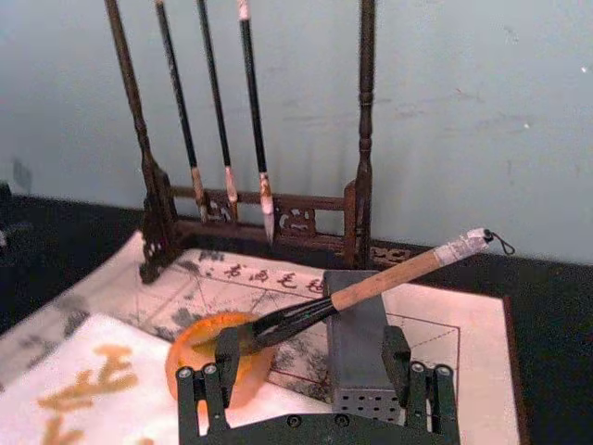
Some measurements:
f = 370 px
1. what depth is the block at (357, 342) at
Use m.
0.255 meters
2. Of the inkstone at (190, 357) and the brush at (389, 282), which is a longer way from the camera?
the inkstone
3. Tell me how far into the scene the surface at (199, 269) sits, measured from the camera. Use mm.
467 millimeters
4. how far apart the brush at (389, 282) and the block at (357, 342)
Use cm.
4.8 centimeters
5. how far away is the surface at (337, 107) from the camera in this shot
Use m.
0.441 meters
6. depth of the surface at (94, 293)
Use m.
0.442 meters
